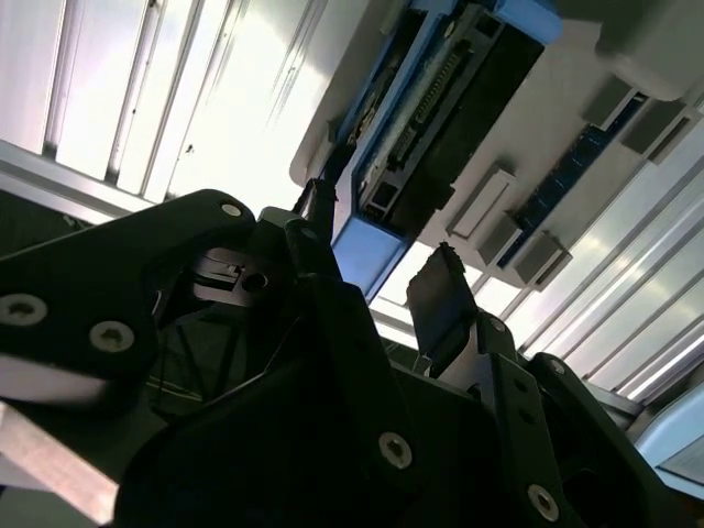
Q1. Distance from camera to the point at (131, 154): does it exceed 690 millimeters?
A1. no

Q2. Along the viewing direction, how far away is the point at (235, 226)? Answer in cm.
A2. around 9.9 centimeters

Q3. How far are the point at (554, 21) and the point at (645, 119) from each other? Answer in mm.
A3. around 219 millimeters

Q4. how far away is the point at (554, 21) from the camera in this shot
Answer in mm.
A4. around 106 millimeters

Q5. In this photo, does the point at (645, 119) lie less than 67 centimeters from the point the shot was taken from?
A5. yes

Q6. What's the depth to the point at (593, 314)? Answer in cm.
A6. around 37.3 centimeters

